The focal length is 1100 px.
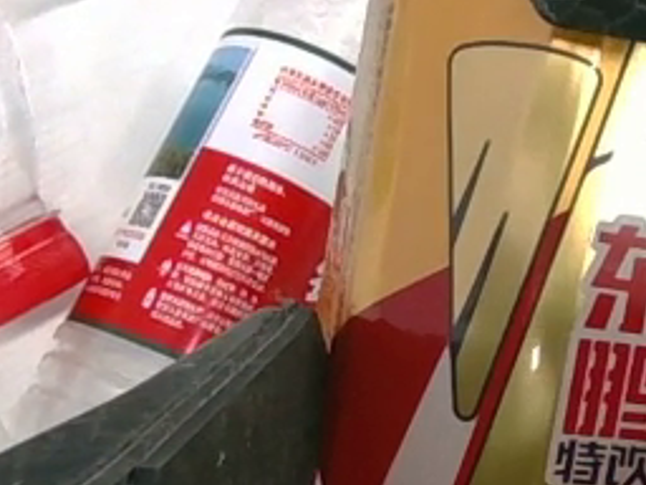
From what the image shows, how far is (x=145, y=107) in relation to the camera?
354 mm

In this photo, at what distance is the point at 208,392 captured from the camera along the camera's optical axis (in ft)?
0.377

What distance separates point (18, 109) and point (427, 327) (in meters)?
0.193

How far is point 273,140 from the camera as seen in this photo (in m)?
0.300

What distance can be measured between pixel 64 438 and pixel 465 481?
4.9 centimetres

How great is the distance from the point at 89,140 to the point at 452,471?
0.239 m

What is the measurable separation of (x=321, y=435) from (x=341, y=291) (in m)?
0.019

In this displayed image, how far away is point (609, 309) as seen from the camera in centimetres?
12.7

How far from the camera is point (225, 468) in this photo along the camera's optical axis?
0.372ft

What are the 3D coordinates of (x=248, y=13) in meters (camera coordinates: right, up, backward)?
(-0.020, 0.065, -0.323)

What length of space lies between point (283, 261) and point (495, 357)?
170mm

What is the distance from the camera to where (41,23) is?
0.349 metres

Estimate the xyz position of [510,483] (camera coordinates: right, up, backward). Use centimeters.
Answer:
(2.3, -2.9, -13.0)

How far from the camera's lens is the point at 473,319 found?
0.130 m

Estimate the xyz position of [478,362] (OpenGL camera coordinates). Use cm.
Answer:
(1.9, -1.4, -13.1)

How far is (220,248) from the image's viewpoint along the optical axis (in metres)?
0.293

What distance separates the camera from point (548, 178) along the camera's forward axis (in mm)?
126
